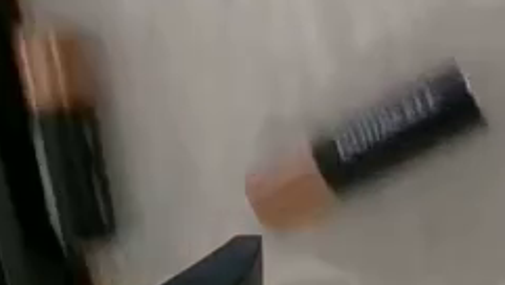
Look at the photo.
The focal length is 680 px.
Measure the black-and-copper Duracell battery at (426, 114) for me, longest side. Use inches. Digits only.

2

